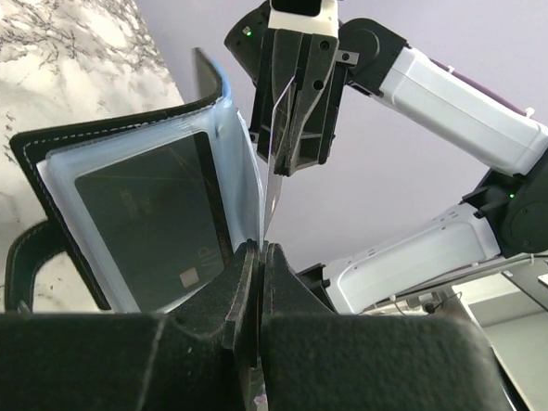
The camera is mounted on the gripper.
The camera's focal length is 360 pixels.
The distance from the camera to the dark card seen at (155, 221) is 15 cm.
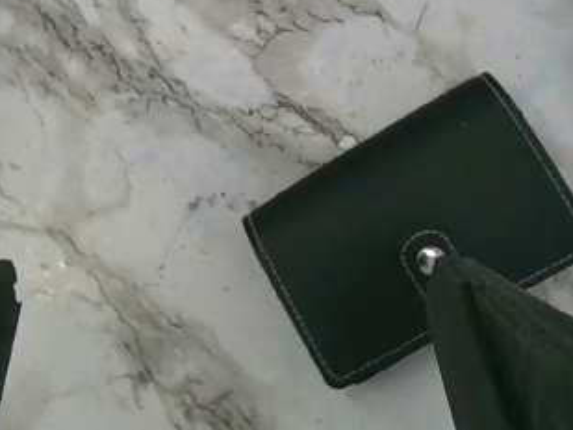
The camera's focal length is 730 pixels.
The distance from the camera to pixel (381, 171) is 26 cm.
